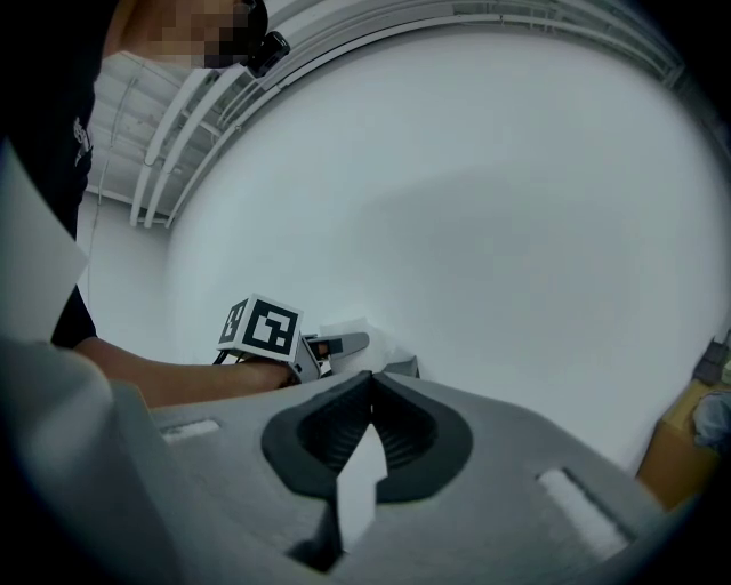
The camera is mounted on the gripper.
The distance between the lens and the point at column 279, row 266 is 17 in.
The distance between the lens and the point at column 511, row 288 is 10 in.
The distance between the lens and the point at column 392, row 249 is 13 in.
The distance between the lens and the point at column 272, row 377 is 7 in.
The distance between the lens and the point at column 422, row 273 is 12 in.
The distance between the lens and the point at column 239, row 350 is 6 in.
